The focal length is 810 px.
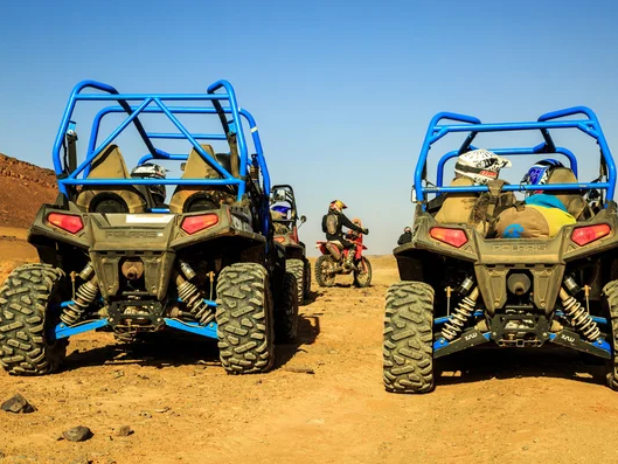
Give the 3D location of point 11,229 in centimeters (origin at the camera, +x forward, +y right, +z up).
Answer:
(4627, -1693, 13)

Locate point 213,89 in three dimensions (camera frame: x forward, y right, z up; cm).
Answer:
(808, -95, 142)

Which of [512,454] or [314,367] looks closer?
[512,454]

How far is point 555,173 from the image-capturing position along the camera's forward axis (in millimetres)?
7096

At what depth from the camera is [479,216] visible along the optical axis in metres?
6.35

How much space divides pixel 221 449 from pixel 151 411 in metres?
1.00

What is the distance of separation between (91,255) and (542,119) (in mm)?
4374

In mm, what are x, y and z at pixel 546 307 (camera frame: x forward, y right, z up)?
(5669, 1666, -534)

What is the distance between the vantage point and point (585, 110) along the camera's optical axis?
724 centimetres

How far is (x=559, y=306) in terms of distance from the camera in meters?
5.98

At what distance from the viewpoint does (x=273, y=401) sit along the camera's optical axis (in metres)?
5.75

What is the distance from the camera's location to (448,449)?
4.39m

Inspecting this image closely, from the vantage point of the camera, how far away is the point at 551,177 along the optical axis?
280 inches

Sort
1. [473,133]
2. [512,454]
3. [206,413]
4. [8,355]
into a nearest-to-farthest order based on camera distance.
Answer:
[512,454] < [206,413] < [8,355] < [473,133]

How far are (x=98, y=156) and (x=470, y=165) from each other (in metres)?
3.47

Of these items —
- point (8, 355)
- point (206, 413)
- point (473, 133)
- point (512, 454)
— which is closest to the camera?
point (512, 454)

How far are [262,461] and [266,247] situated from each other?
14.7ft

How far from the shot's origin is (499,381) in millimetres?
6223

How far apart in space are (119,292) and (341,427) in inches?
95.6

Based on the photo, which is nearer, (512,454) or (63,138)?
(512,454)

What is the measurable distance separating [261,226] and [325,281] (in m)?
9.17

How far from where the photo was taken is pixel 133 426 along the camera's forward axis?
4.90m

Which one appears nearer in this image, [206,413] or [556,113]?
[206,413]
